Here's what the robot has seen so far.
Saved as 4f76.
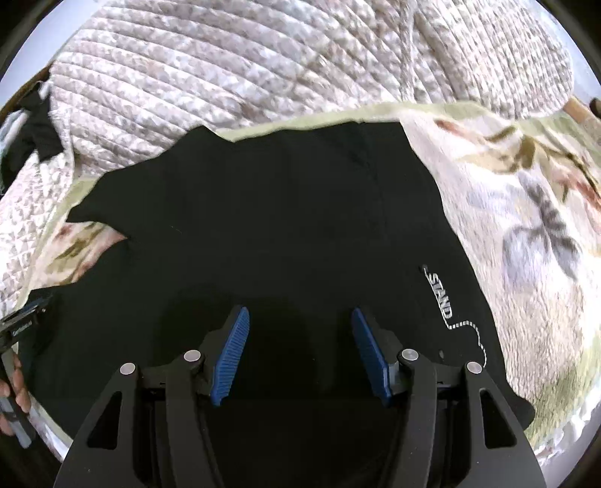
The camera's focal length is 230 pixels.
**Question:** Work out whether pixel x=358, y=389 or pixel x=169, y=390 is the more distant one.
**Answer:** Pixel x=358, y=389

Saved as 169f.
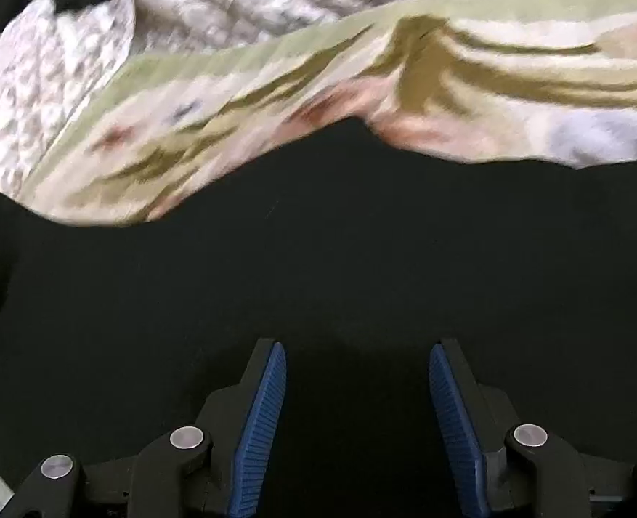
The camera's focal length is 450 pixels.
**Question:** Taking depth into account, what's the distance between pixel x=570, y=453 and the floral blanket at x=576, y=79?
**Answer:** 0.201 m

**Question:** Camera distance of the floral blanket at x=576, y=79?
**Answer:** 0.192 m

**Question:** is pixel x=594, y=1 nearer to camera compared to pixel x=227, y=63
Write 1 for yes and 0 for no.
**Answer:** 1

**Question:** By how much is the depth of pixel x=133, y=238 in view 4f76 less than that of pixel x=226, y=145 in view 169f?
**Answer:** 0.103 m

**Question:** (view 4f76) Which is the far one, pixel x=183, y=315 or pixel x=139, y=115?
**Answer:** Pixel x=139, y=115

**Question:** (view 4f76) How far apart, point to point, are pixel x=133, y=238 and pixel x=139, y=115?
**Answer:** 0.278 m

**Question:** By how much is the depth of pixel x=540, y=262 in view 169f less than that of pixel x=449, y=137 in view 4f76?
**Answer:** 0.068 m

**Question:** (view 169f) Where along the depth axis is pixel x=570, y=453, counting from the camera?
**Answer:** 0.067 m

